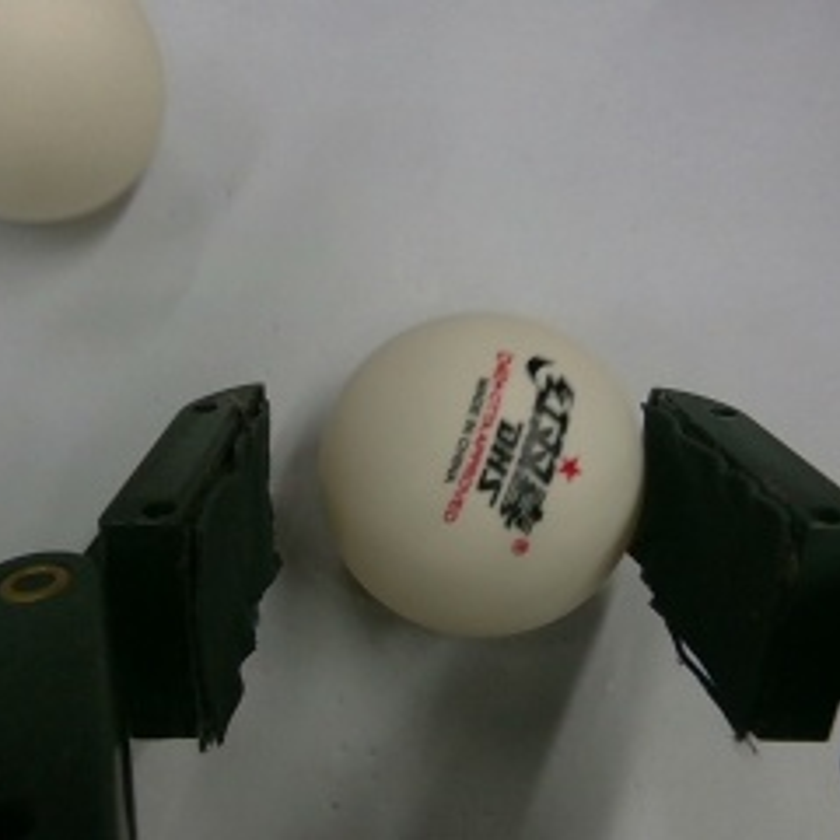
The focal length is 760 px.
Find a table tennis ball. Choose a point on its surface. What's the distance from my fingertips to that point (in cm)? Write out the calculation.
Where the fingertips would meet: at (454, 464), depth ≈ 11.2 cm
Table tennis ball: at (481, 460), depth ≈ 7.7 cm
Forward = object depth − fingertip depth = 7.7 − 11.2 = -3.5 cm
Right of the fingertips ≈ -0.1 cm
Down from the fingertips ≈ -0.2 cm
Total distance = √(forward² + right² + down²) = √((-3.5)² + (-0.1)² + (-0.2)²) = 3.5 cm
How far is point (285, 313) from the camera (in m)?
0.122
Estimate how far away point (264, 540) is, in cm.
9.0
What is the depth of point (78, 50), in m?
0.096
